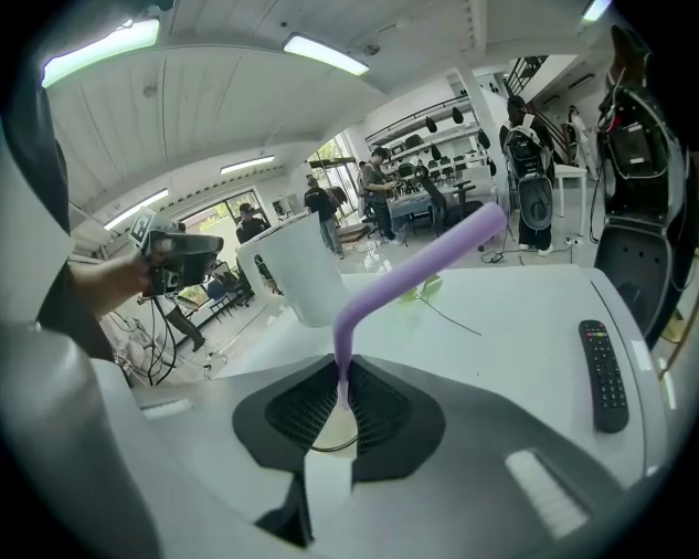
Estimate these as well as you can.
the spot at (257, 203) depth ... 439 centimetres
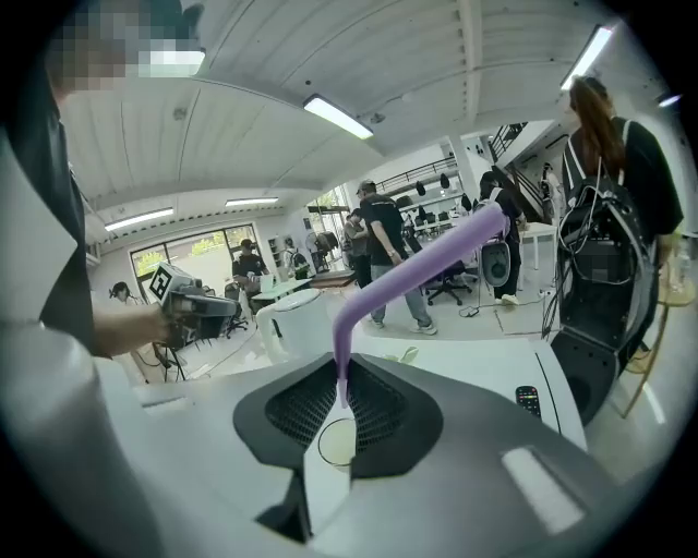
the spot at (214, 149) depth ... 154 centimetres
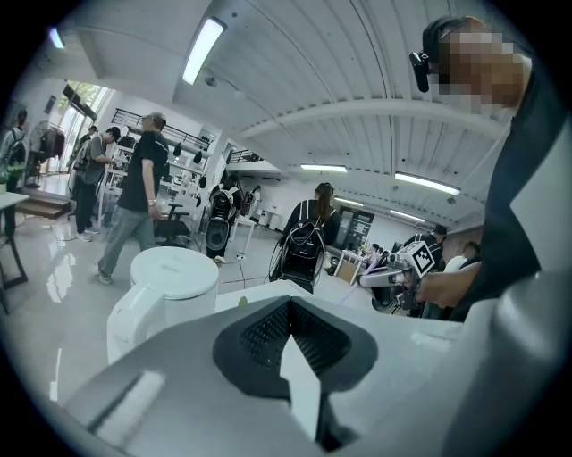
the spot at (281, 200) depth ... 456 centimetres
